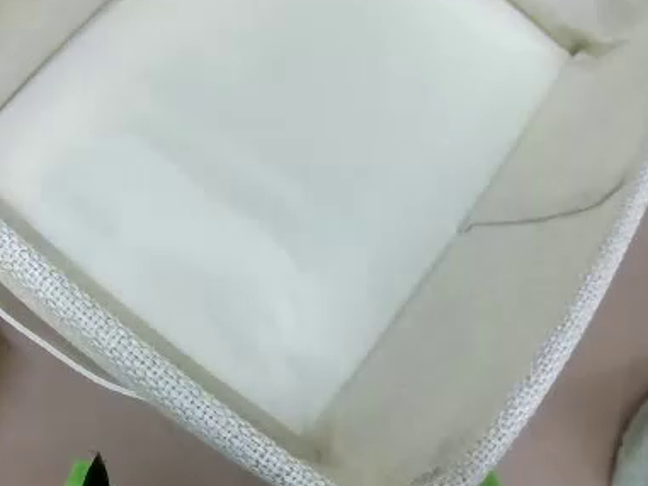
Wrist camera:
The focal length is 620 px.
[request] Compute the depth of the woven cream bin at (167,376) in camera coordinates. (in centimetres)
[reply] 11.5 cm
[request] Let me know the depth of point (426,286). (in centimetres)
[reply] 26.7 cm
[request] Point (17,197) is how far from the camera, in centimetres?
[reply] 24.3 cm
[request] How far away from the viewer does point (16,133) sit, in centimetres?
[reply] 24.9 cm
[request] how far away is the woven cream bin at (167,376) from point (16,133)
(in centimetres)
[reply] 18.8 cm
